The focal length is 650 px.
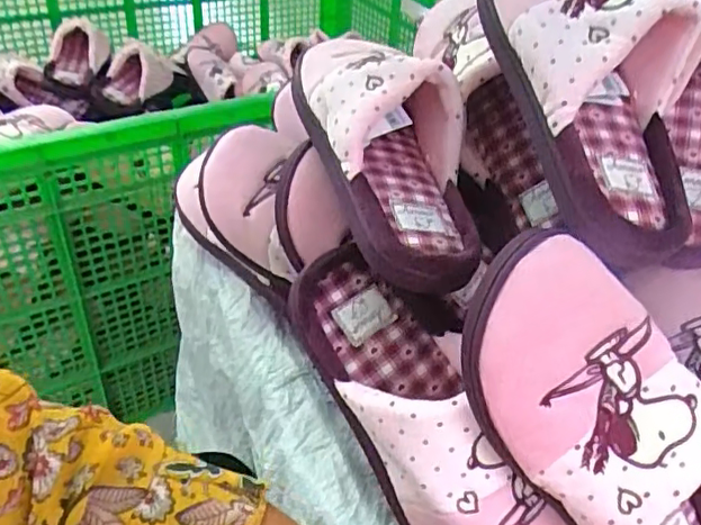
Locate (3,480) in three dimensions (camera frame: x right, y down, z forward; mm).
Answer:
(-132, 84, 258)

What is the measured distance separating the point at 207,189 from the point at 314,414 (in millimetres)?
184

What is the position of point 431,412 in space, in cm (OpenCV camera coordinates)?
(4.3, 8.0, 34.5)

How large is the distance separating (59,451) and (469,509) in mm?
206

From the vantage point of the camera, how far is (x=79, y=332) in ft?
2.94

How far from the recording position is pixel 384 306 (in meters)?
0.41

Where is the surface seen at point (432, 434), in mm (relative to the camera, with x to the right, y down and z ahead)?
(44, 92, 346)

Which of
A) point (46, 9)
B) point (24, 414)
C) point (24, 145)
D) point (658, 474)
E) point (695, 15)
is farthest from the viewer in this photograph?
point (46, 9)

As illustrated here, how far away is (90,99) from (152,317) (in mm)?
377

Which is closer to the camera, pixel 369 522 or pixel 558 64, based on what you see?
pixel 558 64

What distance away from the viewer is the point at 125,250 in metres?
0.86

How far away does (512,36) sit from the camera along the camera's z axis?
1.228ft

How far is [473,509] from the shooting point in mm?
350

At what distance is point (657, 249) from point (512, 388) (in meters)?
0.10

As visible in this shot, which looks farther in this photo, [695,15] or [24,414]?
[695,15]

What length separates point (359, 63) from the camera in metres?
0.43

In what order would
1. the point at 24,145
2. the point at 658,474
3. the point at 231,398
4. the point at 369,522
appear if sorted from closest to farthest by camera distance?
the point at 658,474
the point at 369,522
the point at 231,398
the point at 24,145

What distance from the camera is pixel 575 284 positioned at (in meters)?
0.31

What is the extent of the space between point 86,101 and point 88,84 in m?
0.03

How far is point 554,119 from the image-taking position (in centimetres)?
35.0

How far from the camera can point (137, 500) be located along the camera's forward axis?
28.0cm

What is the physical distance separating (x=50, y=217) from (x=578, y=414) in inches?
25.94

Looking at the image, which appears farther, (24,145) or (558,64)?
(24,145)
